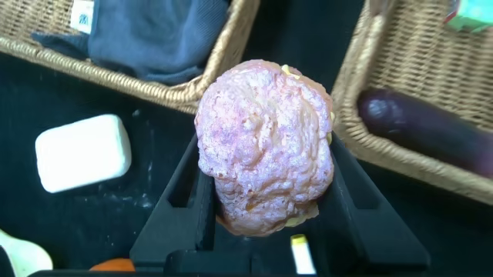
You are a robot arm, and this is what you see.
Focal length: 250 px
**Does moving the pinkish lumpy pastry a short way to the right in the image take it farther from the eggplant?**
no

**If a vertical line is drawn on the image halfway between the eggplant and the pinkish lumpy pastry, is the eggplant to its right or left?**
right

